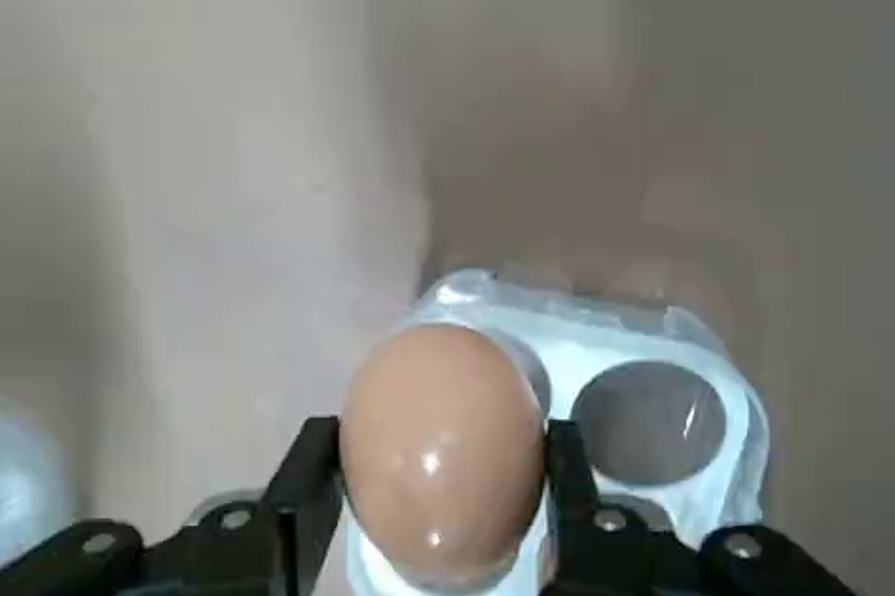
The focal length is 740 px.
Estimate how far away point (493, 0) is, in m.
0.202
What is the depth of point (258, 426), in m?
0.241
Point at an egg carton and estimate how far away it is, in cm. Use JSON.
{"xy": [567, 340], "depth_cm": 19.5}
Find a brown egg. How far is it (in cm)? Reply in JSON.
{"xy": [440, 414], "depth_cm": 13.5}
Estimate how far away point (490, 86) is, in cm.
20.7
